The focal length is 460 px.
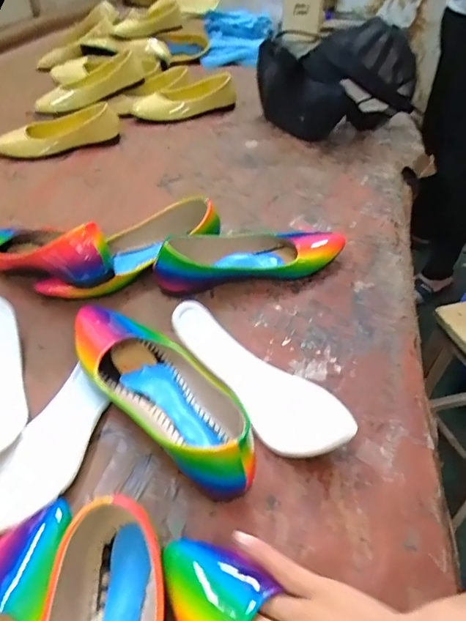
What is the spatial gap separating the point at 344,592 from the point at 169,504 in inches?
6.14

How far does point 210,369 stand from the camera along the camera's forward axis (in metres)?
0.46

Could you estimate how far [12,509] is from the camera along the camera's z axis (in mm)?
342

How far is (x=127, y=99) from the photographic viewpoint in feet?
3.28

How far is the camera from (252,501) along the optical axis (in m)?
0.38

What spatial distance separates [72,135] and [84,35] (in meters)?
0.63

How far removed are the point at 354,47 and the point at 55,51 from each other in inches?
34.64

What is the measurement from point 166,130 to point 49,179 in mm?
273

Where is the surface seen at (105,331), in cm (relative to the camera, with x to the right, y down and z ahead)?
(-13.3, 2.2, 47.8)

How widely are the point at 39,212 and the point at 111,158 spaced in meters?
0.22

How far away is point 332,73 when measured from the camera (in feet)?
2.79

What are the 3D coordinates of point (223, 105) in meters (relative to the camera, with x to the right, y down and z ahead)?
(-0.021, -0.480, 1.073)

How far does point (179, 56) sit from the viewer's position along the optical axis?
4.591 feet

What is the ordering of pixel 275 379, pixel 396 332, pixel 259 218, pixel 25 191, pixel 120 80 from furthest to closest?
pixel 120 80 > pixel 25 191 > pixel 259 218 > pixel 396 332 > pixel 275 379

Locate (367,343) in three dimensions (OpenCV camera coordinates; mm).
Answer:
(151, 37, 514)

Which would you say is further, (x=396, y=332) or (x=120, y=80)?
(x=120, y=80)

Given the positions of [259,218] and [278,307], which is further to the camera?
[259,218]

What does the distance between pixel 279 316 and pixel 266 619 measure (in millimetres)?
318

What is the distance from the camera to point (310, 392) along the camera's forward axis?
44.0 centimetres

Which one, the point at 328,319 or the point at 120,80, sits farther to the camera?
the point at 120,80

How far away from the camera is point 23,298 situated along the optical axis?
1.803 ft

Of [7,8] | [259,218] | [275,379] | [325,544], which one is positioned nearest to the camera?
[325,544]

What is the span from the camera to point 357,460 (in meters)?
0.40
